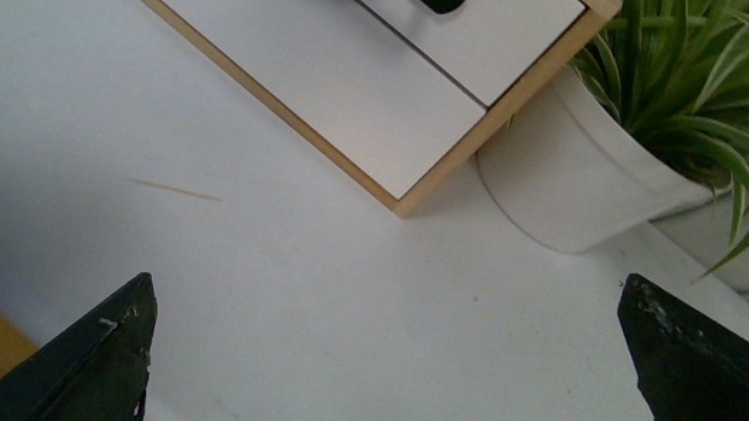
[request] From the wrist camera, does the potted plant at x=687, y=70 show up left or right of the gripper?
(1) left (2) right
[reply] (2) right
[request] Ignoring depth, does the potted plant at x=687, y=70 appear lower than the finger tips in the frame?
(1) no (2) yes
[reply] (1) no
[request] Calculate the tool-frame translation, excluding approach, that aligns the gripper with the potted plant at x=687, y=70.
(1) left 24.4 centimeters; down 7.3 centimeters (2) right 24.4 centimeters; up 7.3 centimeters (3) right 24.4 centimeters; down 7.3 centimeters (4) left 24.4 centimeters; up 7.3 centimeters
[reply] (3) right 24.4 centimeters; down 7.3 centimeters
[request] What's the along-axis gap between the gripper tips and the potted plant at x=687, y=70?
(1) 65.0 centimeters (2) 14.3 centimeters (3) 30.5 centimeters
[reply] (3) 30.5 centimeters
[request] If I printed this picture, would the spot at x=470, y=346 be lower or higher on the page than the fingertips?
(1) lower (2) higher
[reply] (1) lower
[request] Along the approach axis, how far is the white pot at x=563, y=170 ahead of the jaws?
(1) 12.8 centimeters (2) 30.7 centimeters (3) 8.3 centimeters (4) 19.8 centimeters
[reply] (2) 30.7 centimeters
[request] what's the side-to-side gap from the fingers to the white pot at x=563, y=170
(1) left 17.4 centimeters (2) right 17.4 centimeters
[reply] (2) right 17.4 centimeters
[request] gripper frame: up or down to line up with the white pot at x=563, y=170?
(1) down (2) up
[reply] (1) down
